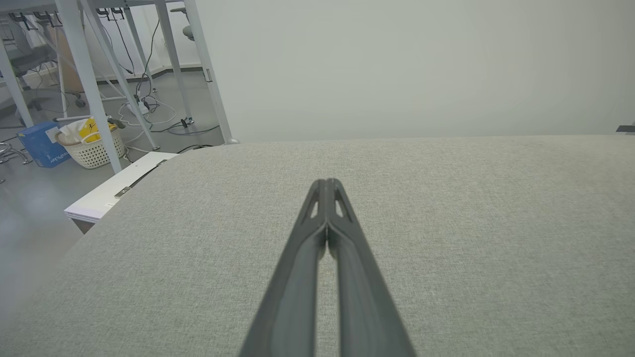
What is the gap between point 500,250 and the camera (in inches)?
9.47

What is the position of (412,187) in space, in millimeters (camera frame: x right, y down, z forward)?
(128, 25, 327)

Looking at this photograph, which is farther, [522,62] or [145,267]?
[522,62]

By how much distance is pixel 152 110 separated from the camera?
1881 millimetres

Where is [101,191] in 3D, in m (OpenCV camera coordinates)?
(-0.669, 0.069, 0.723)

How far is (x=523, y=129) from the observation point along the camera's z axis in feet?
2.191

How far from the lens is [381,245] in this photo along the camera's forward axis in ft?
0.840

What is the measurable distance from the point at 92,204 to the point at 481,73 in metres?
1.118

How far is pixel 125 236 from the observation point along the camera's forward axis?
0.302 metres

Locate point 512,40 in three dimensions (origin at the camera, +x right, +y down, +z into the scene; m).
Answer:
(0.457, -0.302, 0.548)

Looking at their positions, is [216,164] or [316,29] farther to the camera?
[316,29]

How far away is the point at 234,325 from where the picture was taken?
206 millimetres

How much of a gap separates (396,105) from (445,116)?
0.469ft

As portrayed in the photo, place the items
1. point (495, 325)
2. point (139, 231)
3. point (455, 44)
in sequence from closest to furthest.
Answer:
point (495, 325) → point (139, 231) → point (455, 44)

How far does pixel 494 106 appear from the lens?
0.641 m

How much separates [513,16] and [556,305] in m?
0.611

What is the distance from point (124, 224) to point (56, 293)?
0.336 feet

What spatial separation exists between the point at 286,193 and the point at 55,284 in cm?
28.6

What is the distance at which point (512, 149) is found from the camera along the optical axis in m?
0.411

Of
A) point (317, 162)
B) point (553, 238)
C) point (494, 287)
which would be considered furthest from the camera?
point (317, 162)

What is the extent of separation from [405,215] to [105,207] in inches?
31.51

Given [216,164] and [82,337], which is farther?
[216,164]

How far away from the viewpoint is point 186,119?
1.638 metres
